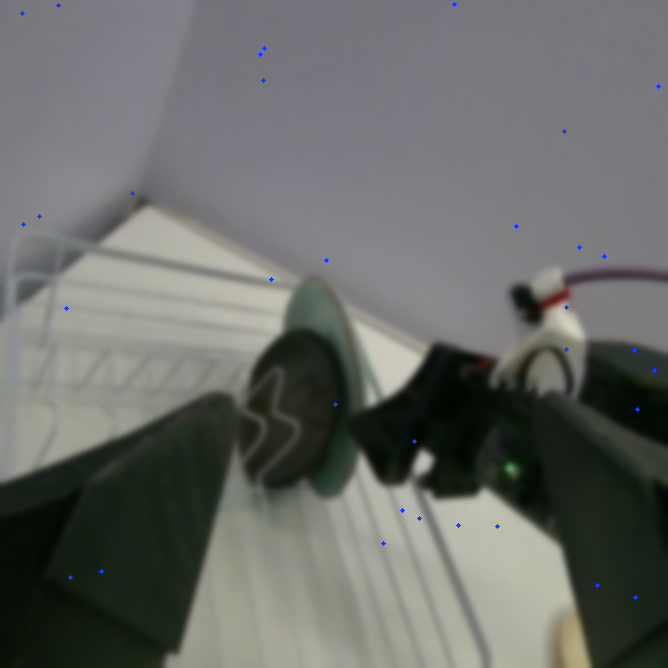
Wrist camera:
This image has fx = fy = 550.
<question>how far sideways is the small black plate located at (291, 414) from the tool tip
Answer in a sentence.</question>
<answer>The sideways correction needed to align the end effector with the small black plate located at (291, 414) is 94 mm to the left.</answer>
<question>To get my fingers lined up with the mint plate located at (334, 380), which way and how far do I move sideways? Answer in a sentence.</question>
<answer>In the left-right direction, the mint plate located at (334, 380) is displaced from the claw by 52 mm to the left.</answer>
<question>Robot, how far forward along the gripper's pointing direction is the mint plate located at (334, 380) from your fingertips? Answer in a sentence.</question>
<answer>The fingertips would draw even with the mint plate located at (334, 380) after a forward move of 175 mm.</answer>
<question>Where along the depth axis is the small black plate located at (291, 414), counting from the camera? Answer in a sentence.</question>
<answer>Relative to the camera, the small black plate located at (291, 414) sits at a depth of 479 mm.</answer>
